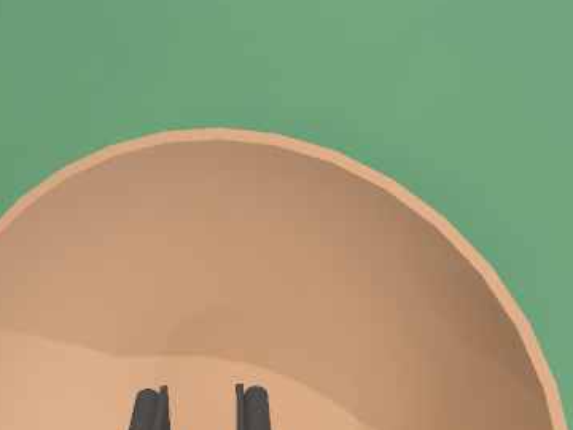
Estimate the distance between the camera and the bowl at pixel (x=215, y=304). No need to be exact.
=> 227 mm
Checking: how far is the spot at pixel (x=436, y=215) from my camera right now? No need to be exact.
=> 161 mm
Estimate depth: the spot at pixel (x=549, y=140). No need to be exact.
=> 212 mm
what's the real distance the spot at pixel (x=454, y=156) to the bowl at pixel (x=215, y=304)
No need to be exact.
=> 94 mm
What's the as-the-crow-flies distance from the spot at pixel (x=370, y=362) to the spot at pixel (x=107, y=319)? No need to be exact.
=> 90 mm
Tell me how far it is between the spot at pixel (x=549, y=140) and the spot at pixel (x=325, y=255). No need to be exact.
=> 79 mm
